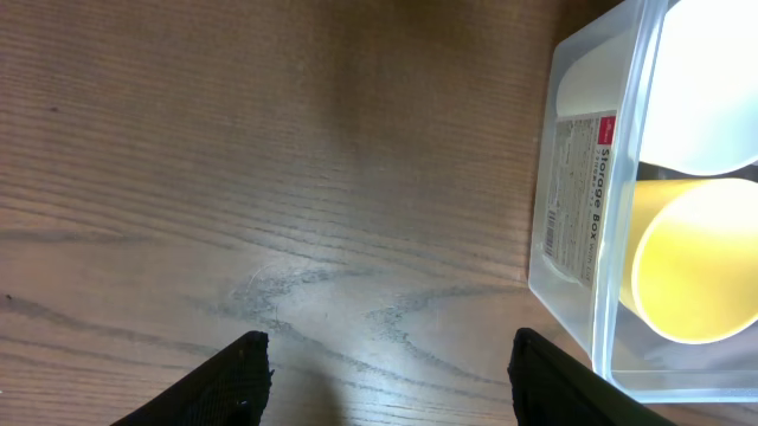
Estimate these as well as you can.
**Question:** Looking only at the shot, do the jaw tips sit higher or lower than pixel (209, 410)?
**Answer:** higher

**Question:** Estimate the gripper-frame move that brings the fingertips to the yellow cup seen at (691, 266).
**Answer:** 0.162 meters to the right; 0.040 meters down; 0.096 meters forward

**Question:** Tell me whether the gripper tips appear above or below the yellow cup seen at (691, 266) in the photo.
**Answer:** below

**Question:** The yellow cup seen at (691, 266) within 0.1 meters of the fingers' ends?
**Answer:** no

